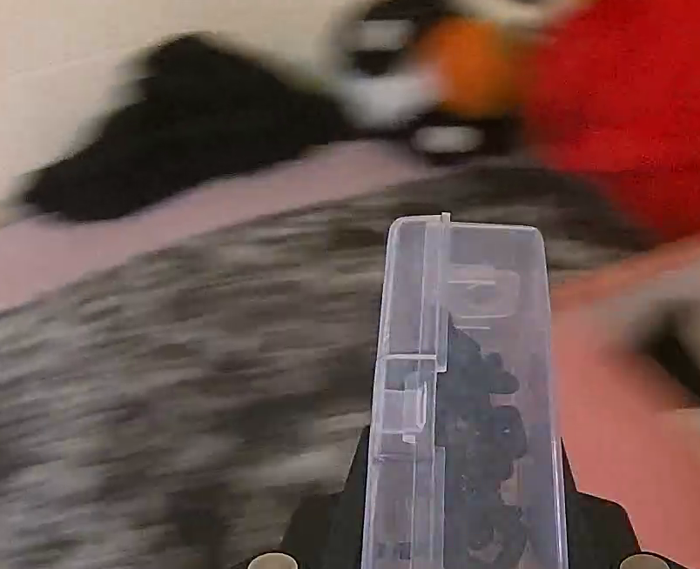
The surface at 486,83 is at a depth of 58 cm.
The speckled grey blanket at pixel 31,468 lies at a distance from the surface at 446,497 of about 35 cm.
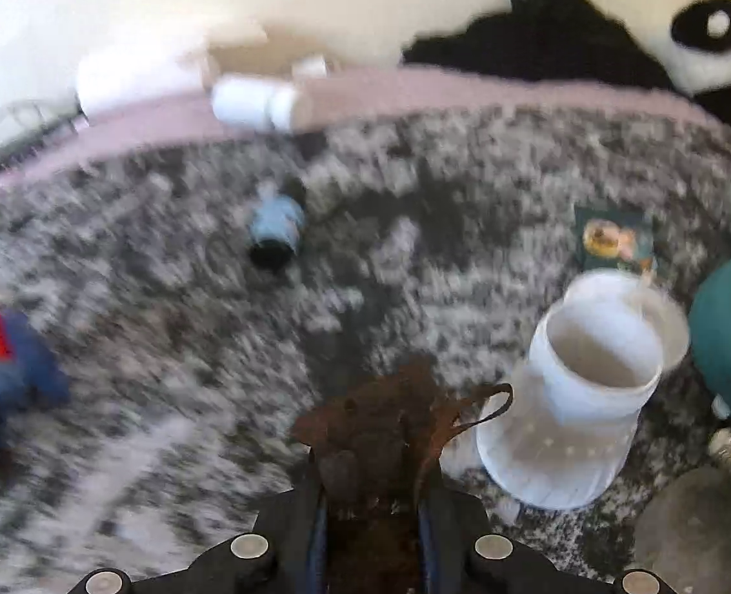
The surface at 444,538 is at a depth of 8 cm.
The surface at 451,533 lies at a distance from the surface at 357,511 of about 3 cm.
